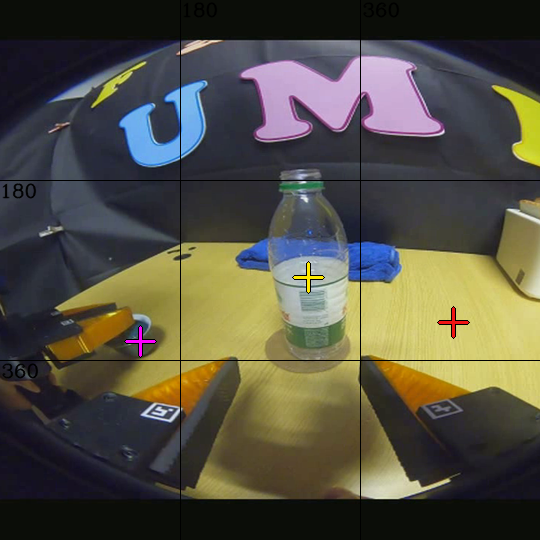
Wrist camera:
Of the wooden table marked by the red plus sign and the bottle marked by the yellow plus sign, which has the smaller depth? The bottle, by the look of it.
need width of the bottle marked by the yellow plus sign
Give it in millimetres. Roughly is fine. I'd say 67 millimetres.
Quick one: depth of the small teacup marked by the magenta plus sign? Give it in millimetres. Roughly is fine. I'd say 258 millimetres.
